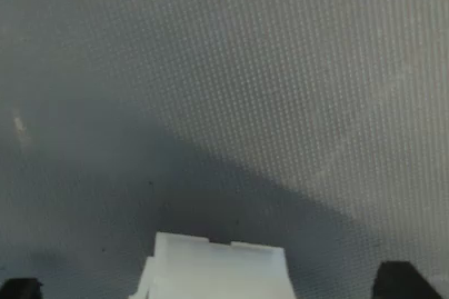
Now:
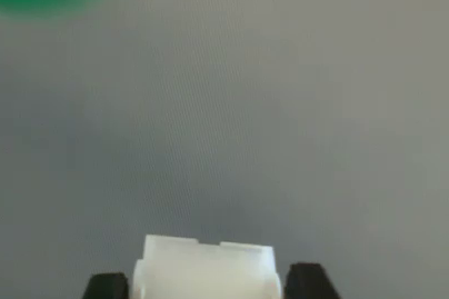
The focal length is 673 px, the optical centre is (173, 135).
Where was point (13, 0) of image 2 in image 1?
out of view
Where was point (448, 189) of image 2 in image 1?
out of view
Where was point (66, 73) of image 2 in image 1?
out of view
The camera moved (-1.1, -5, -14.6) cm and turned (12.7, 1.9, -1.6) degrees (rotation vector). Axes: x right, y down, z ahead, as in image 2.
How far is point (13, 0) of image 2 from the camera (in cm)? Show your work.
Same point in image 1: out of view, so can't triangulate
Estimated depth ≈ 22.3 cm
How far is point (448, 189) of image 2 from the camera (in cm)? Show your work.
Same point in image 1: out of view, so can't triangulate
Estimated depth ≈ 24.4 cm
